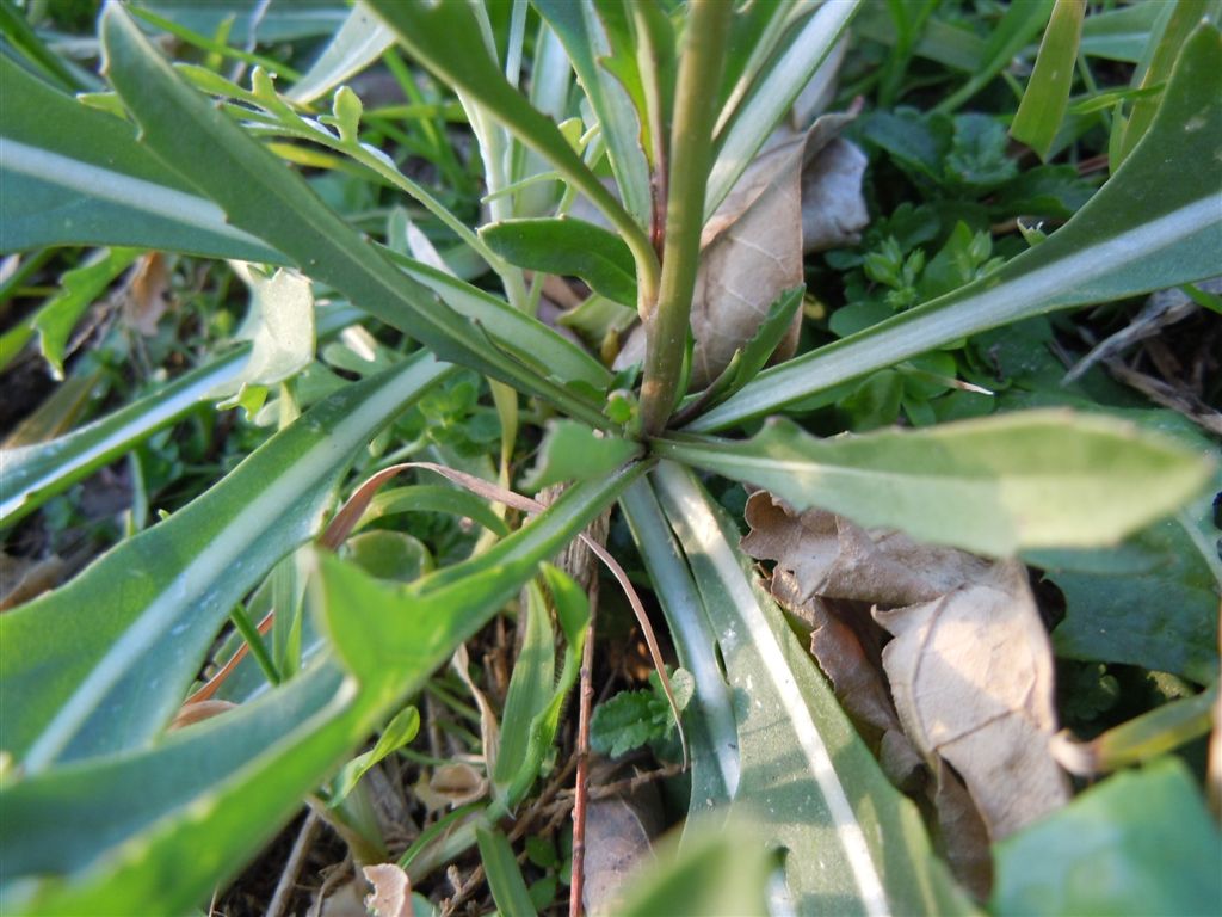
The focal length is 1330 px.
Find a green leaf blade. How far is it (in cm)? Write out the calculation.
Location: (567, 253)
Edge pixels: (485, 226), (635, 275)
Size in the image = sqrt((635 - 485)^2 + (275 - 226)^2) = 158 px
True size: about 2.6 cm
Depth = focal length * true size / size in the image = 1330 * 2.6 / 158 = 21.9 cm
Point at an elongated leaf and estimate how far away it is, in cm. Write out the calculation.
Location: (973, 479)
Edge pixels: (655, 450), (1203, 485)
Size in the image = sqrt((1203 - 655)^2 + (485 - 450)^2) = 549 px
True size: about 6.6 cm
Depth = focal length * true size / size in the image = 1330 * 6.6 / 549 = 16.0 cm
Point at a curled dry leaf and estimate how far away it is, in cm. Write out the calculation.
Location: (926, 664)
Edge pixels: (765, 492), (1048, 811)
Size in the image = sqrt((1048 - 765)^2 + (811 - 492)^2) = 426 px
True size: about 6.5 cm
Depth = focal length * true size / size in the image = 1330 * 6.5 / 426 = 20.3 cm
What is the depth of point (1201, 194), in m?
0.213
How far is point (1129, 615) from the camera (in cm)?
20.8
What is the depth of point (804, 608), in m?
0.222
